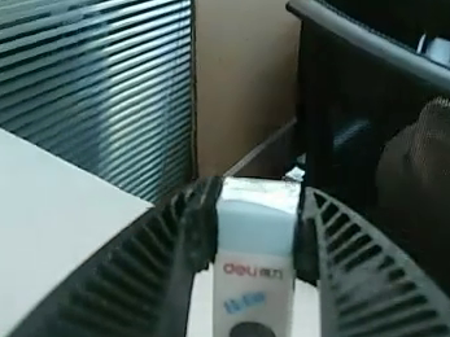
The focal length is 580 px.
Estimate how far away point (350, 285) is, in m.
0.096
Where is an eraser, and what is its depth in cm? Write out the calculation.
Pixel: (254, 305)
Edges: (213, 307), (292, 308)
Size in the image = sqrt((292 - 213)^2 + (308 - 307)^2) = 79 px
True size: about 1.8 cm
Distance = focal length * true size / size in the image = 580 * 1.8 / 79 = 13.2 cm
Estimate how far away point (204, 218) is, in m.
0.122
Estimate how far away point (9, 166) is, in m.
0.517
